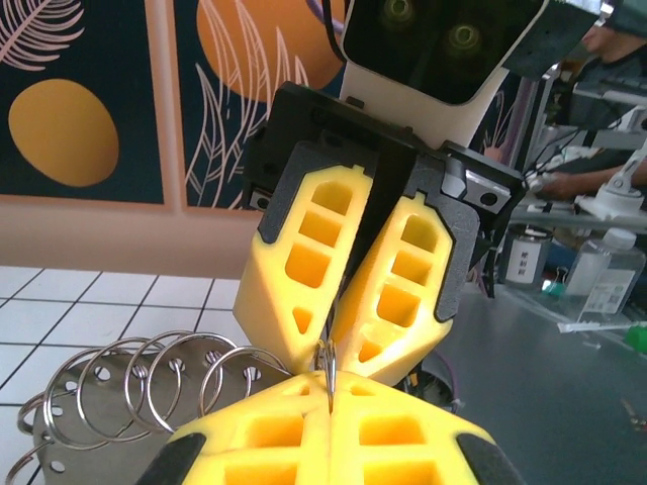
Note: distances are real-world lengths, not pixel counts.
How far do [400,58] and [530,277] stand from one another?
75.8 cm

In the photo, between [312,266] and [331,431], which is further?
[312,266]

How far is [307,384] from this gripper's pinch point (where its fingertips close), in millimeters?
13

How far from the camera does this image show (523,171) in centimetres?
67.3

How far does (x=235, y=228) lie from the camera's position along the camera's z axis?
755mm

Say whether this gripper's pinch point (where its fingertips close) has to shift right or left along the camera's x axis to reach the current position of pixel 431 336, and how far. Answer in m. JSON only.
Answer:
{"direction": "right", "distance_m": 0.028}

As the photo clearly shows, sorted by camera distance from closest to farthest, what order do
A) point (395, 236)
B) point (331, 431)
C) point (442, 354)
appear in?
point (331, 431)
point (395, 236)
point (442, 354)

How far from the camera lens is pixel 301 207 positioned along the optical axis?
112mm

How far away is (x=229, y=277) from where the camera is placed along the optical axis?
789 mm

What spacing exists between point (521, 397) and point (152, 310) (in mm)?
551

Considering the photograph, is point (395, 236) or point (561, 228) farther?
point (561, 228)

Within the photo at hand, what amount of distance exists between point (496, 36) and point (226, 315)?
1.941ft

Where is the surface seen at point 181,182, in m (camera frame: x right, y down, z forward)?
(-0.252, -0.112, 0.717)

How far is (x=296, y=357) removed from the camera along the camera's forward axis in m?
0.095

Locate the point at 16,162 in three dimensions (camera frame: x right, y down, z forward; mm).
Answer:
(-534, -145, 693)

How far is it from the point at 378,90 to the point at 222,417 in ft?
0.382

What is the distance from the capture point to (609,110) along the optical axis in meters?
0.640

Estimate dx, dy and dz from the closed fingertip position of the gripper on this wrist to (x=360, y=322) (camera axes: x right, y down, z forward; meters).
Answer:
(0.009, -0.014, 0.009)

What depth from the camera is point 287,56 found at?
0.626 metres

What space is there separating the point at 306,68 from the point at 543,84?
368 mm

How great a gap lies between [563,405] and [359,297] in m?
0.551

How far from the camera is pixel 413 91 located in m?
0.135

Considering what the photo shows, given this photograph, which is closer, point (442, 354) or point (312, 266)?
point (312, 266)

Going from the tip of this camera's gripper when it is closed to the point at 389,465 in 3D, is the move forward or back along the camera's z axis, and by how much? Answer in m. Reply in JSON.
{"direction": "back", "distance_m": 0.035}

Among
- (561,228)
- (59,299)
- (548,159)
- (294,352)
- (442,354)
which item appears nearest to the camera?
(294,352)

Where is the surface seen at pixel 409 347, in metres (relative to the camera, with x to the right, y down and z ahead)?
(0.023, 0.026, 0.103)

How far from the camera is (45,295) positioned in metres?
0.638
